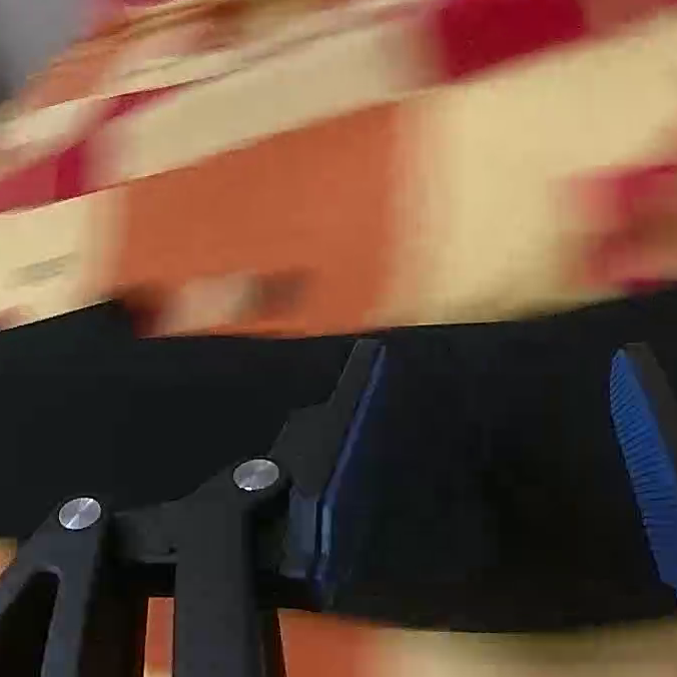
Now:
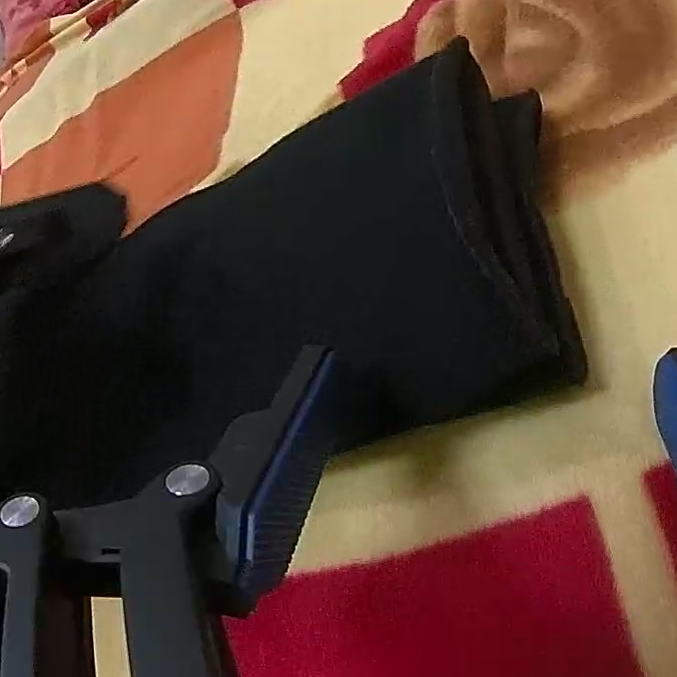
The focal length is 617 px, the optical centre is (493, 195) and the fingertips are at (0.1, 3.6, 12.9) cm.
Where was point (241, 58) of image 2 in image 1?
[414, 155]
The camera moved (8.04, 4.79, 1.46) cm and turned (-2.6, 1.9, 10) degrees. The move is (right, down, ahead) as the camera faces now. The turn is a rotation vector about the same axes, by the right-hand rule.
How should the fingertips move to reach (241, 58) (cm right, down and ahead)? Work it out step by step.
Match in image 1: (414, 155)
Lens distortion: too large to triangulate
Depth by eye ~ 31.7 cm
Right of the camera ~ -14.0 cm
Down from the camera ~ -7.6 cm
Offset = (right, down, depth) - fingertips = (-14.0, -7.6, 31.7) - (0.1, 3.6, 12.9) = (-14.1, -11.2, 18.8) cm
Would closing now pinch that exact spot? no
